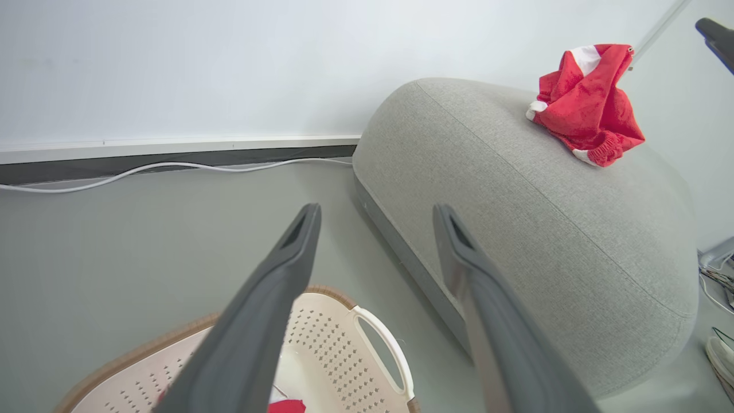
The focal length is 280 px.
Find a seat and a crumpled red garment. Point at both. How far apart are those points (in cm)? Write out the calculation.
Seat: pixel (515, 229), depth ≈ 32.9 cm
Crumpled red garment: pixel (584, 108), depth ≈ 35.7 cm
Offset in the image plane ≈ 18.8 cm
Depth offset = 35.7 − 32.9 = 2.8 cm
Total distance = √(offset in the image plane² + depth offset²) = √(18.8² + 2.8²) = 19.0 cm
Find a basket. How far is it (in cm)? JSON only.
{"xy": [344, 350], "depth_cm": 33.2}
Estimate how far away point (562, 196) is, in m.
0.321
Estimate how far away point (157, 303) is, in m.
0.345
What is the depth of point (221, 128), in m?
0.493
